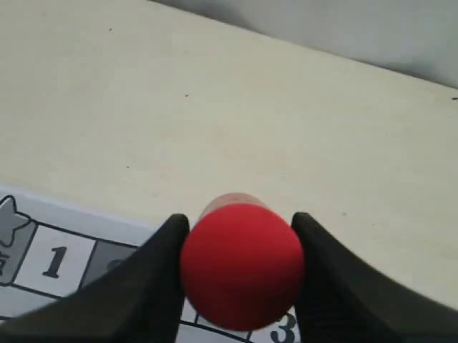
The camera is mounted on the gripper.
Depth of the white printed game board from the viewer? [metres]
0.27
